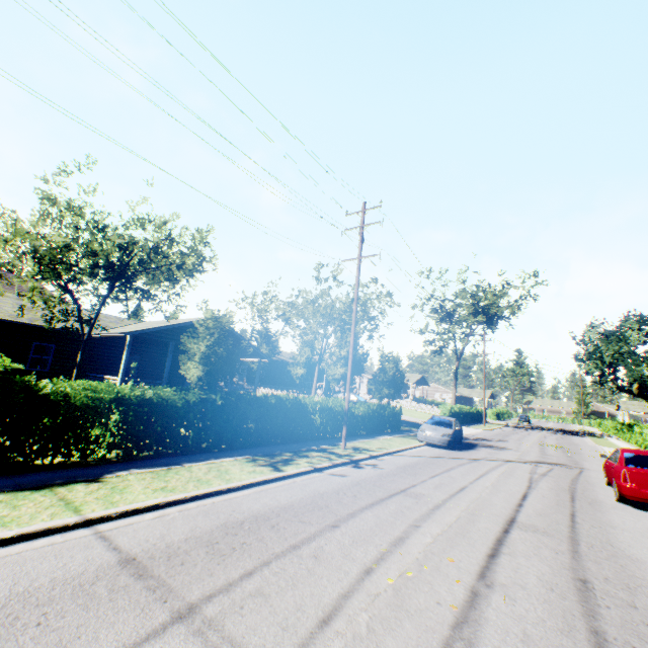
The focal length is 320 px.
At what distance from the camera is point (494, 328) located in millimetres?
41375

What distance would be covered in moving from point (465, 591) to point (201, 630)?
347 centimetres

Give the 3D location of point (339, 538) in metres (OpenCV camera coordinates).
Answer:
(0.28, 3.83, 5.79)

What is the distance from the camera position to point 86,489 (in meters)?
6.57

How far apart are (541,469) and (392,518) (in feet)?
38.6

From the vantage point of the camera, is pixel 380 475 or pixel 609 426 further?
pixel 609 426

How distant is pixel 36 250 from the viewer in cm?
1086

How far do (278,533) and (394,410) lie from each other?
19122 mm

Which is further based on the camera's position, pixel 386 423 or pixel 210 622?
pixel 386 423

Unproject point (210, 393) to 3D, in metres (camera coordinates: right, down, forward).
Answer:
(-4.19, 2.55, 11.91)

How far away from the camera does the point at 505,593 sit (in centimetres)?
455

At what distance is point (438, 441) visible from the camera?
17.8m

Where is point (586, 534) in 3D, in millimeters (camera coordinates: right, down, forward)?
(5892, 4711, 7266)

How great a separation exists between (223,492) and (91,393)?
434 centimetres

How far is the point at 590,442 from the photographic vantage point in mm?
32656

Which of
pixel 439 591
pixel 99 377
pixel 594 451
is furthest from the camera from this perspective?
pixel 594 451

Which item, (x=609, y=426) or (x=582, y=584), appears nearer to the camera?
(x=582, y=584)

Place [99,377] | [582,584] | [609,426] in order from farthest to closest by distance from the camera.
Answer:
1. [609,426]
2. [99,377]
3. [582,584]

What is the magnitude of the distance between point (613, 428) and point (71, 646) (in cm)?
7090

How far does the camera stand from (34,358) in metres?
26.3

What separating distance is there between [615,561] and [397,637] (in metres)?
5.32

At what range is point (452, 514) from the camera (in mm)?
7574

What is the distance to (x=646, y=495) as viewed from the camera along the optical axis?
9.46m
